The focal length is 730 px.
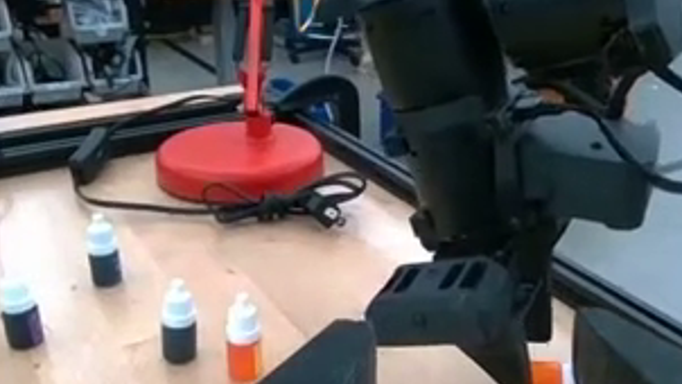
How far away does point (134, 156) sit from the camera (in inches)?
28.14

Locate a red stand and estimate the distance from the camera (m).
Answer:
(233,159), 0.630 m

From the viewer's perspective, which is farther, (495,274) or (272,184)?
(272,184)

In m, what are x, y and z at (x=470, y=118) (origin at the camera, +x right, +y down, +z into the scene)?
(0.056, -0.031, 0.311)

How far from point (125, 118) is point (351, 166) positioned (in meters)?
0.250

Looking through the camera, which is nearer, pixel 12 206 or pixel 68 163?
pixel 12 206

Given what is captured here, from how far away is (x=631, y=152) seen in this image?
0.969ft

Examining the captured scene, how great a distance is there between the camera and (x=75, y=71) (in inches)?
89.92

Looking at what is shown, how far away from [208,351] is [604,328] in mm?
357

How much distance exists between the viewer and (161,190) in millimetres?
639

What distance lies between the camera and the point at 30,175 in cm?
68.0

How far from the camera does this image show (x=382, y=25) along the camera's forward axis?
1.021 ft

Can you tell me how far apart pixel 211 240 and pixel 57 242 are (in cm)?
11.2

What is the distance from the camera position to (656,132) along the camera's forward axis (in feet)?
1.030

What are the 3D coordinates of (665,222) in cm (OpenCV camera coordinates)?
(112.4, 10.6, 243.1)

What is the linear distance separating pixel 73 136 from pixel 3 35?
1.642 m

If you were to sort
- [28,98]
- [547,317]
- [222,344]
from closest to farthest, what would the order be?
[547,317], [222,344], [28,98]

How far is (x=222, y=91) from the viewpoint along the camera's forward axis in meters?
0.845
